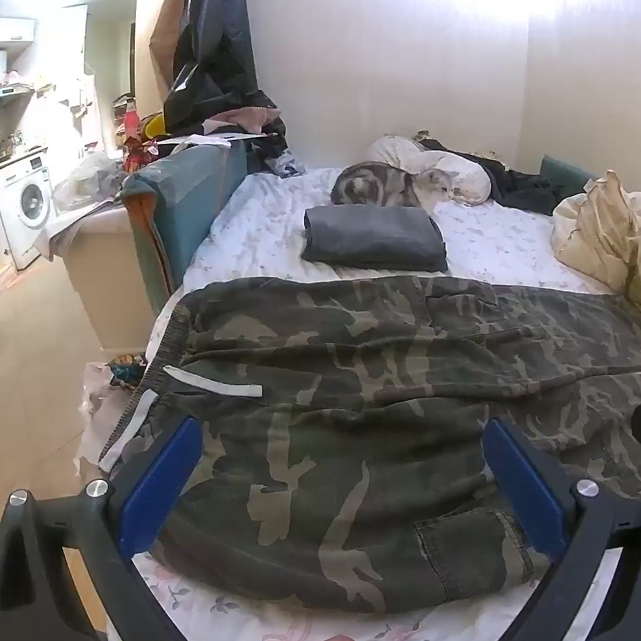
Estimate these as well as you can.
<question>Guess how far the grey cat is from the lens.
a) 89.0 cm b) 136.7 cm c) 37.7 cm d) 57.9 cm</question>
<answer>a)</answer>
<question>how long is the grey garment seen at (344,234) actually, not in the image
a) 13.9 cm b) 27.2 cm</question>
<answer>b)</answer>
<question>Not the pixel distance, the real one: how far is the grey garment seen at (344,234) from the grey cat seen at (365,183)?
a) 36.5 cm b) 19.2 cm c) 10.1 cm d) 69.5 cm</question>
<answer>a)</answer>
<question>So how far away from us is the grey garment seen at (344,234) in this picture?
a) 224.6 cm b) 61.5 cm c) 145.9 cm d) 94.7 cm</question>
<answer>b)</answer>
